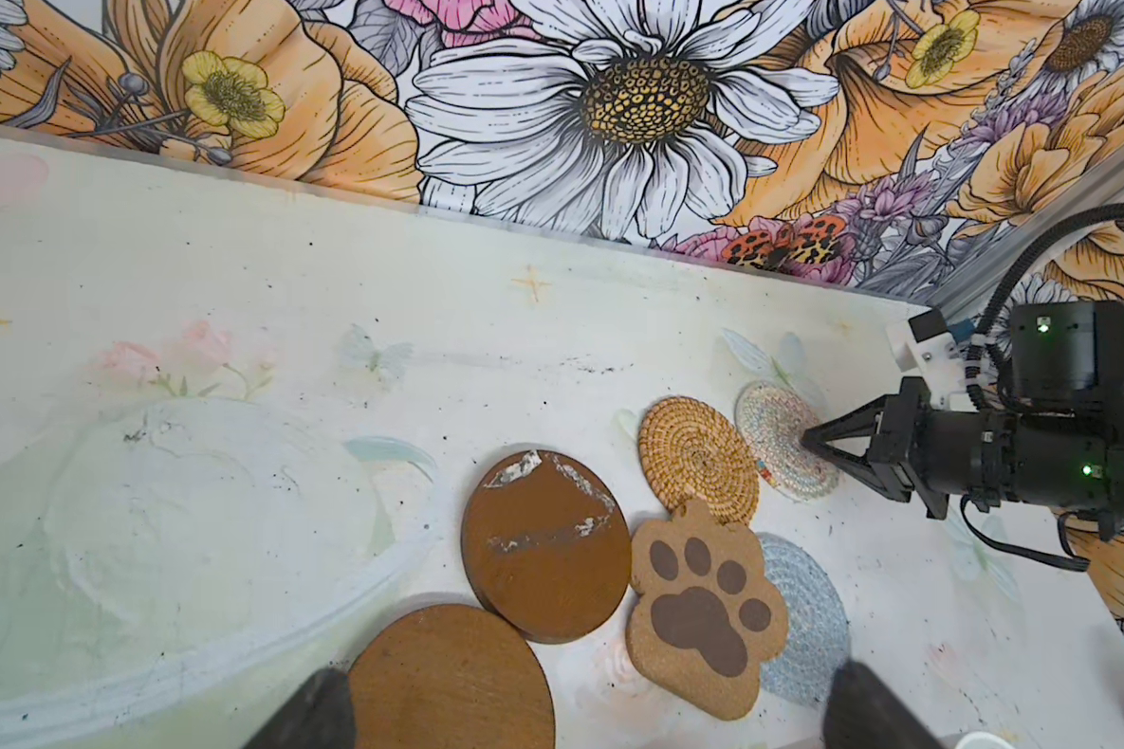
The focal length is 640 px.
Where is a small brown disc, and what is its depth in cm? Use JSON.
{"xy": [543, 535], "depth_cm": 39.0}
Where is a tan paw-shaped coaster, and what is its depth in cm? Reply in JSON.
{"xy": [708, 621], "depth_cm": 41.2}
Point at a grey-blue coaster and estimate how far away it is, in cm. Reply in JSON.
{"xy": [797, 673], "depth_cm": 43.0}
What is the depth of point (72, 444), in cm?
31.0
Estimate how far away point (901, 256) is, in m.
0.772
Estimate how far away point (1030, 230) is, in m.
0.769
